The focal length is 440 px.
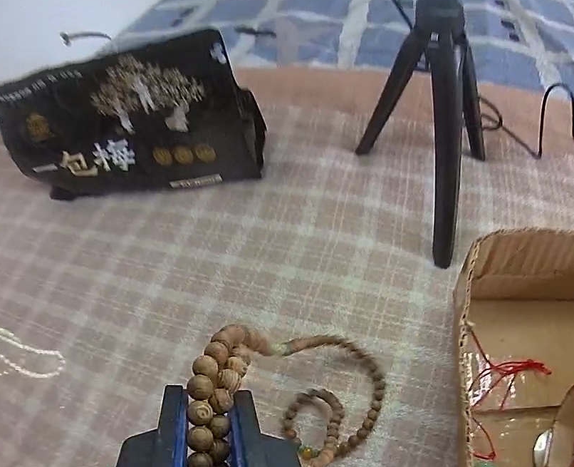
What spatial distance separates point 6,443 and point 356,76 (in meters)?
0.49

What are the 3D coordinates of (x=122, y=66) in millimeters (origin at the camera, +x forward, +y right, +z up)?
(300, -119, 130)

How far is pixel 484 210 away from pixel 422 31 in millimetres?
153

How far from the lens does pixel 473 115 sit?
0.33 metres

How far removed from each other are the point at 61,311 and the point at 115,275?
5.5 cm

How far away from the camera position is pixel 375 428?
236 mm

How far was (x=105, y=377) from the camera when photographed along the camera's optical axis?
27.4 cm

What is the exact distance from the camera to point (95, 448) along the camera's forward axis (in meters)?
0.24

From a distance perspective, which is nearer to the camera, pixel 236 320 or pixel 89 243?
pixel 236 320

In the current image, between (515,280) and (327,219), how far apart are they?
0.499 ft

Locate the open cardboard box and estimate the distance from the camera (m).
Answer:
[468, 289], 0.219 m

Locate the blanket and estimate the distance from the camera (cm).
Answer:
(351,378), 26.0 cm

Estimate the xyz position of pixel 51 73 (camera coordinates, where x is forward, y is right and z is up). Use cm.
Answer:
(30.4, -18.4, 13.7)

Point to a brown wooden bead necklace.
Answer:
(211, 418)

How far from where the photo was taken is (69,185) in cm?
38.8

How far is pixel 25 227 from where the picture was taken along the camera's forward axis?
390 mm

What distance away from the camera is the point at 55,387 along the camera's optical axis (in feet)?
0.89

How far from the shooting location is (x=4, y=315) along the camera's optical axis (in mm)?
319

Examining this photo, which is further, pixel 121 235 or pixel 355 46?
pixel 355 46

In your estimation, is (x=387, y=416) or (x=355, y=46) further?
(x=355, y=46)
